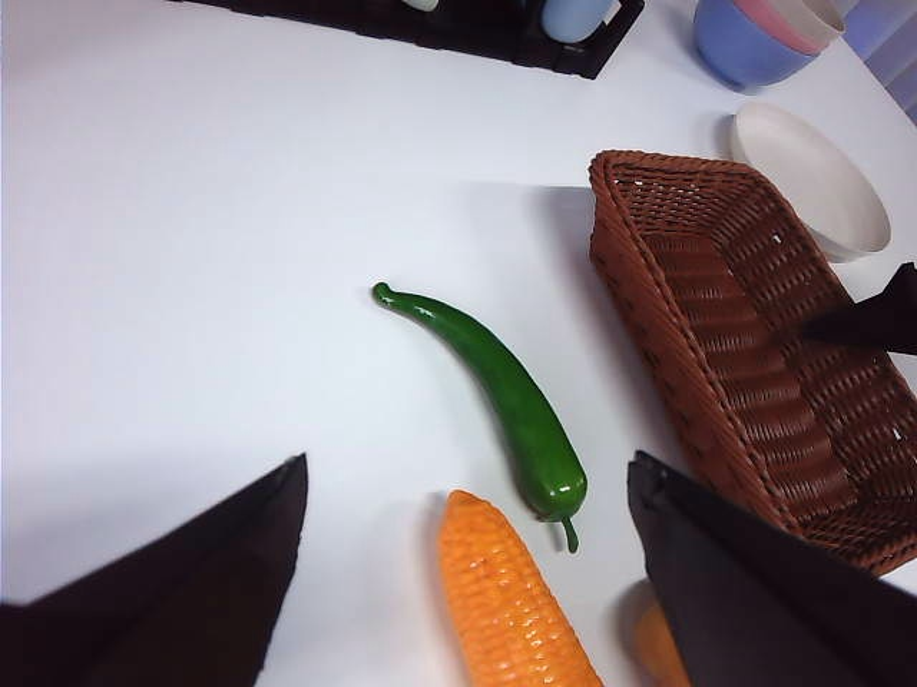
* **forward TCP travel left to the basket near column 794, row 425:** 29 cm
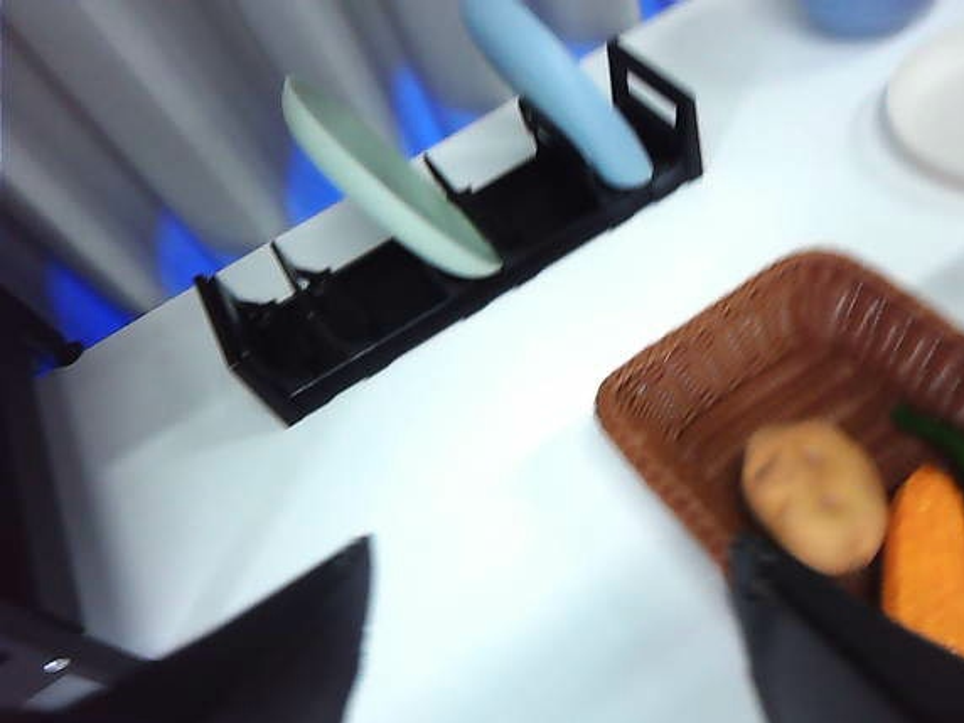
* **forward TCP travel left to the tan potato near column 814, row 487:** 25 cm
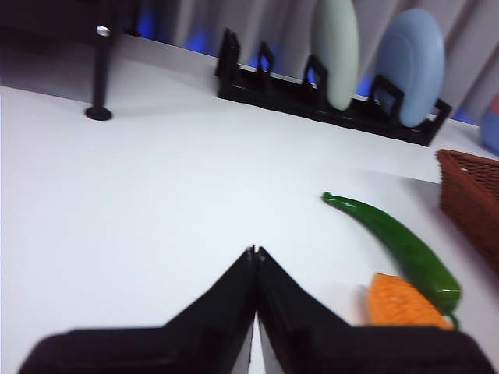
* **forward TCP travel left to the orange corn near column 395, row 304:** 8 cm
